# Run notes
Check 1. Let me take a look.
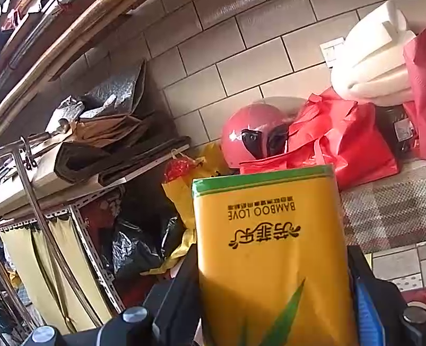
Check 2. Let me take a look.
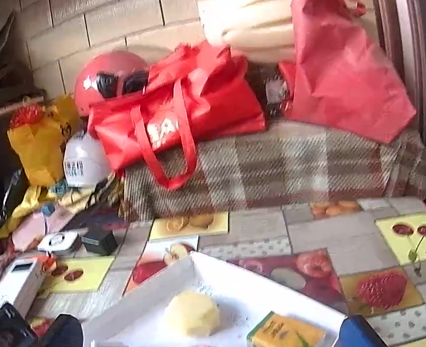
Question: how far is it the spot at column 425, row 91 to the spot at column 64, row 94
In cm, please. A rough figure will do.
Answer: 112 cm

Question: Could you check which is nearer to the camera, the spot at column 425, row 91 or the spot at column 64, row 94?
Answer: the spot at column 425, row 91

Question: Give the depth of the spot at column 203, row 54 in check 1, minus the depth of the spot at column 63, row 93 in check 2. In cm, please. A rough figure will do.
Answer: 17 cm

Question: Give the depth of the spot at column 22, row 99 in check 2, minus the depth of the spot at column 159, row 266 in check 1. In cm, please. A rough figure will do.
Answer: -31 cm

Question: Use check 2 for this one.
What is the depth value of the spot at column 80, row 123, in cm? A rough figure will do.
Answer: 93 cm

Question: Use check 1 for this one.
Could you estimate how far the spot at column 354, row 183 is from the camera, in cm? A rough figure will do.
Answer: 75 cm

